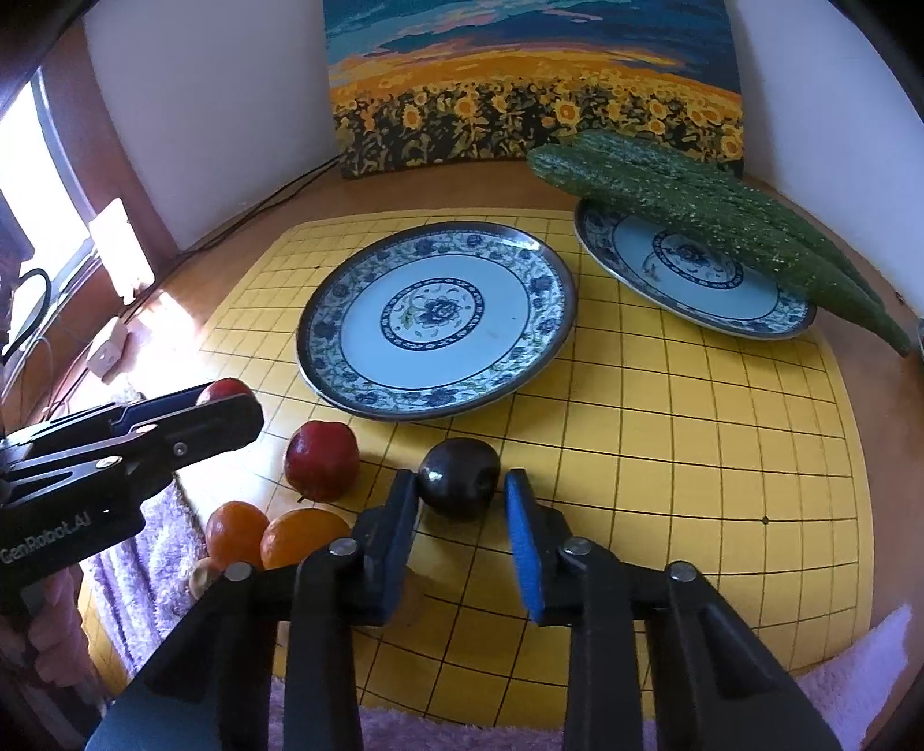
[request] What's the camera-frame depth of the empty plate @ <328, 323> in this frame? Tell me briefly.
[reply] 7.5 in or so.
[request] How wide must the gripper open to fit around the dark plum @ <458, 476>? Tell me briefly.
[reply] Roughly 1.1 in.
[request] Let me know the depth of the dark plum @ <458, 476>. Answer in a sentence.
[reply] The camera is 4.4 in from the dark plum @ <458, 476>.
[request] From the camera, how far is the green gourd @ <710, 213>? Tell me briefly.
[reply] Roughly 5.8 in from the viewpoint.
